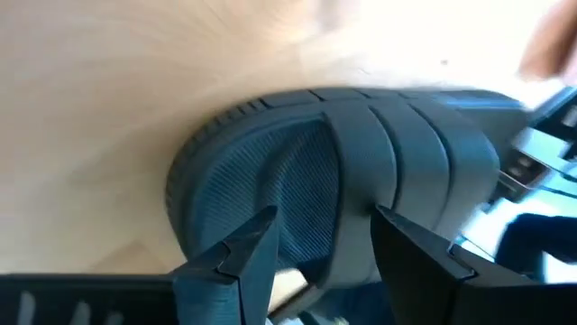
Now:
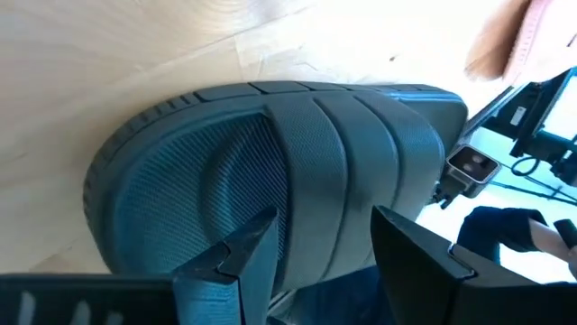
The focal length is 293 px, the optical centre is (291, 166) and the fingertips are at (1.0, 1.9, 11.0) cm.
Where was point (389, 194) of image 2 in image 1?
[436, 202]
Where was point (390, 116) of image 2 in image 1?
[443, 123]
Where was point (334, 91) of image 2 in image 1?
[389, 99]
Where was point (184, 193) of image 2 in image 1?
[248, 192]
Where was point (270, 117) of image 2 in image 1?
[328, 124]
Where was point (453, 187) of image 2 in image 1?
[499, 192]
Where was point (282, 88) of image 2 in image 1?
[340, 95]
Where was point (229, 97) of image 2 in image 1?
[291, 105]
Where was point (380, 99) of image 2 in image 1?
[435, 107]
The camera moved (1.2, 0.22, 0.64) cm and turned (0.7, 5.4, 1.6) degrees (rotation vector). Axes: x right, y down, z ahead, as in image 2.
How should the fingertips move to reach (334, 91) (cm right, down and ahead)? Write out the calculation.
Match in image 1: (389, 99)
Lens distortion: small
Corrected for the turn = (389, 99) rotated by (-0.7, -5.4, -1.6) degrees = (357, 102)
Disparity in x = 357 - 334 = 23 px
Pixels from centre = 357 - 291 = 66 px
Depth = (focal length × move right - pixels from centre × move ahead) / disparity = (293 × 1.2 - 66 × 0.64) / 23 = (351.6 - 42.24) / 23 = 309.36 / 23 = 13.5 cm
Right of the camera = (x - centre x) × depth / focal length = (334 - 291) × 13.5 / 293 = 2.0 cm
Down from the camera = (y - centre y) × depth / focal length = (91 - 166) × 13.5 / 293 = -3.5 cm
From the fingertips = (right, down, depth) - fingertips = (2.0, -3.5, 13.5) - (1.0, 1.9, 11.0) = (1.0, -5.4, 2.5) cm
If I closed now, would that point be between the fingertips? no
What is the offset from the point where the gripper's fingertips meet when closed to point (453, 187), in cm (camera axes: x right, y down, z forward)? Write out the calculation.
Match in image 1: (499, 192)
Lens distortion: small
Corrected for the turn = (499, 192) rotated by (-0.7, -5.4, -1.6) degrees = (461, 189)
Disparity in x = 461 - 453 = 8 px, too small to triangulate
Depth ≈ 31.0 cm
Right of the camera ≈ 17.4 cm
Down from the camera ≈ 2.3 cm
From the fingertips = (right, down, depth) - fingertips = (17.4, 2.3, 31.0) - (1.0, 1.9, 11.0) = (16.4, 0.4, 20.0) cm
If I closed now, would that point be between the fingertips? no
